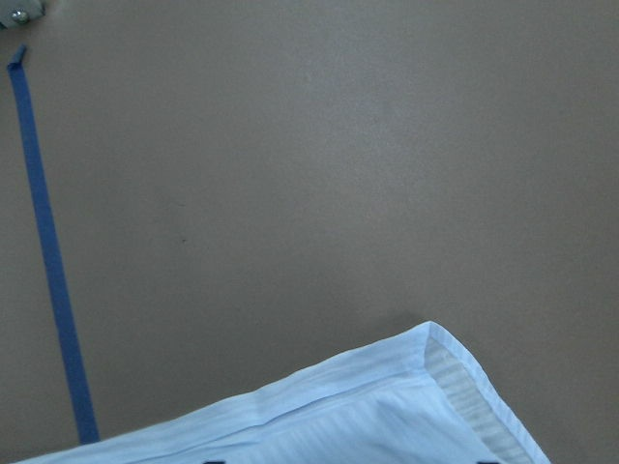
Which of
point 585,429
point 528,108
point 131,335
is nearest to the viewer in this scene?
point 585,429

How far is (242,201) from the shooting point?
252 mm

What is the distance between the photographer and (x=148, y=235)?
25.0 centimetres

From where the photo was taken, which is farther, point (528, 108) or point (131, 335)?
point (528, 108)

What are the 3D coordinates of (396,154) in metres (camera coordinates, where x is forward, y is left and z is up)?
(0.253, -0.048, 0.043)

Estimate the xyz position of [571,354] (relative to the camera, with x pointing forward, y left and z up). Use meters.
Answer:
(0.215, -0.125, -0.060)

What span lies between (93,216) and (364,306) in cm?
16.1

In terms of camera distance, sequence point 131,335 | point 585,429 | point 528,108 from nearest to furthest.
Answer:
point 585,429
point 131,335
point 528,108

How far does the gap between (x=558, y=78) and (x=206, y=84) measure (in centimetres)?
20.9

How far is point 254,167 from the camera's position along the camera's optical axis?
0.257 meters

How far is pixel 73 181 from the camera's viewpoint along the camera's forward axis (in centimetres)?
26.3

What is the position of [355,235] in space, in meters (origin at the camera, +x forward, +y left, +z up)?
(0.241, -0.024, -0.003)

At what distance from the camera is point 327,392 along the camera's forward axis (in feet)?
0.710

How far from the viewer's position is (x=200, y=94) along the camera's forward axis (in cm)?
27.5

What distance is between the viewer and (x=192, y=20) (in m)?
0.292

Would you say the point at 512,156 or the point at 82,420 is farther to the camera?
the point at 512,156

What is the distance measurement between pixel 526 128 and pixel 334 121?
0.356ft

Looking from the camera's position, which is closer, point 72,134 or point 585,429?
point 585,429

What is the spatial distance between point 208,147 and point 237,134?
0.061ft

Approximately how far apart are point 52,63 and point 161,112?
8.7cm

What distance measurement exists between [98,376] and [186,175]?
0.383 feet

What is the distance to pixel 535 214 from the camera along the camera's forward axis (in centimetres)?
23.7

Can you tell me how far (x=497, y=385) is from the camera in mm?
212
